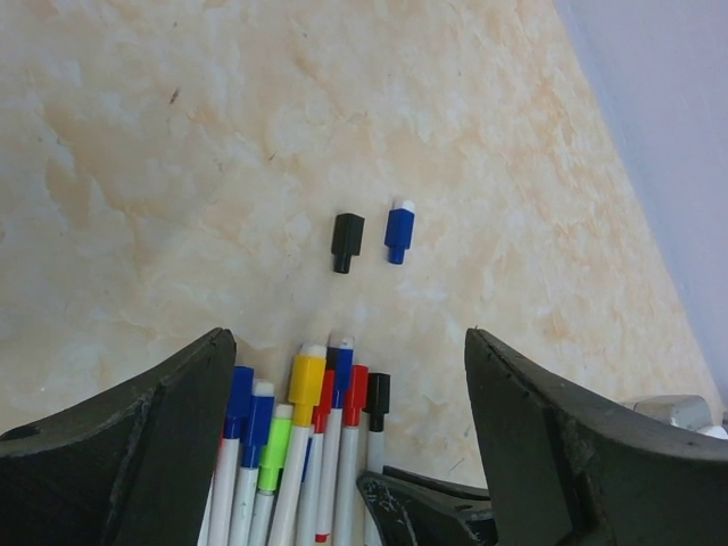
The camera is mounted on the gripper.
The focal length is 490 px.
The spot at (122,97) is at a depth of 8.2 in.
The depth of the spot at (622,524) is 2.6 in.
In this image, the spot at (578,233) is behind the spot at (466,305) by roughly 5.0 in.
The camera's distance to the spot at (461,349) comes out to 14.1 in.
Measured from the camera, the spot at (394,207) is 12.4 in away.
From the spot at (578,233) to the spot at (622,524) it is 18.5 in.
